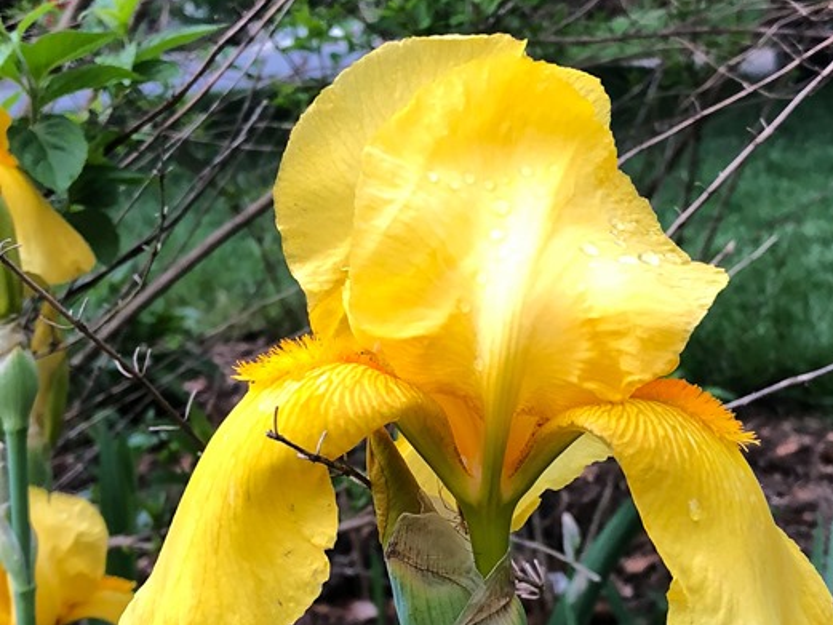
> Give me the depth of the green bud sheath at (419, 555).
25.8 cm.
> What's the distance to the drooping fall petal at (718, 547) from the camera position?
25.2 cm.
> How far away from the viewer does the yellow iris flower at (483, 366) sit?
26.5 cm.
> please estimate depth for the upright yellow standard petal at (514, 250)
26.3 cm.
> Compute the depth of the surface at (379, 205) in camera coordinates.
26.5 cm.
